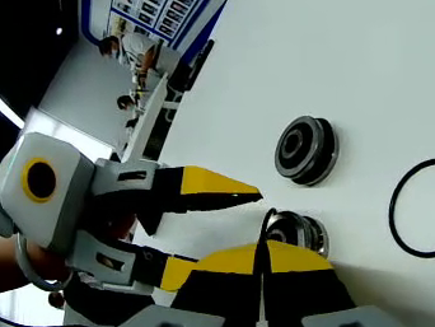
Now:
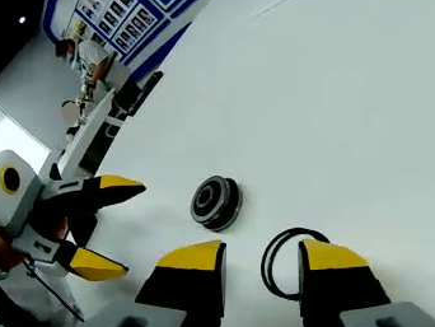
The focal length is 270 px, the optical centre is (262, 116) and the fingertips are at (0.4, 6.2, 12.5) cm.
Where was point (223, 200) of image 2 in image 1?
[317, 144]
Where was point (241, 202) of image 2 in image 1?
[337, 146]
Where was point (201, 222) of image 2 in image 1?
[291, 176]
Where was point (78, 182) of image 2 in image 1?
[146, 173]
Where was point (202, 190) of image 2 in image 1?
[288, 136]
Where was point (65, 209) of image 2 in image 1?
[132, 207]
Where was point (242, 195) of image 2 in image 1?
[337, 136]
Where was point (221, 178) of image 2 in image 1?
[311, 118]
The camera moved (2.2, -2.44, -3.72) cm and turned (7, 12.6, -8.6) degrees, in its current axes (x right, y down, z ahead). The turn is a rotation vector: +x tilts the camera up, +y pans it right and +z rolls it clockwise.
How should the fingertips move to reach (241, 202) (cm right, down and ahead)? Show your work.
In image 1: (337, 146)
Lens distortion: too large to triangulate
Depth ~ 20.1 cm
Right of the camera ~ -1.6 cm
Down from the camera ~ 6.7 cm
From the fingertips = (right, down, depth) - fingertips = (-1.6, 6.7, 20.1) - (0.4, 6.2, 12.5) = (-2.0, 0.5, 7.6) cm
Is that point where the fingertips would close? no
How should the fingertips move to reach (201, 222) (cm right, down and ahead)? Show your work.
In image 1: (291, 176)
Lens distortion: too large to triangulate
Depth ~ 18.9 cm
Right of the camera ~ -4.5 cm
Down from the camera ~ 7.9 cm
From the fingertips = (right, down, depth) - fingertips = (-4.5, 7.9, 18.9) - (0.4, 6.2, 12.5) = (-4.9, 1.7, 6.4) cm
Is that point where the fingertips would close? no
